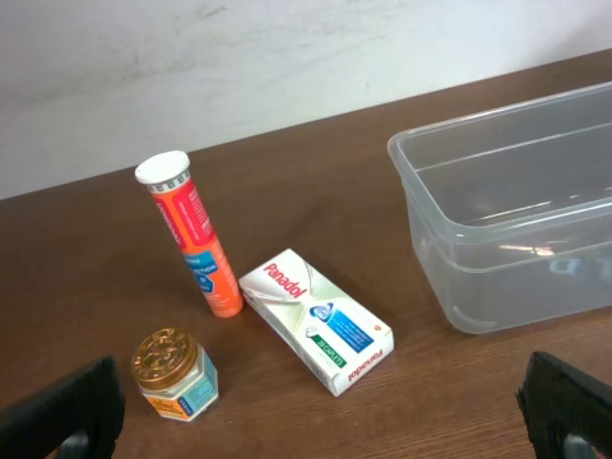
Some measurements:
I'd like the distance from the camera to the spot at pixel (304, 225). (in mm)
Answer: 413 mm
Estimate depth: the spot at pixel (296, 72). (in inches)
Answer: 23.0 in
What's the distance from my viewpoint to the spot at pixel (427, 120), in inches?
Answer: 21.0 in
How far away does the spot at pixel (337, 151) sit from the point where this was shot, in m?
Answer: 0.517 m
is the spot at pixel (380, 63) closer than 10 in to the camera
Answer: Nope
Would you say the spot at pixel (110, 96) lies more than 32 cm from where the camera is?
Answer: Yep
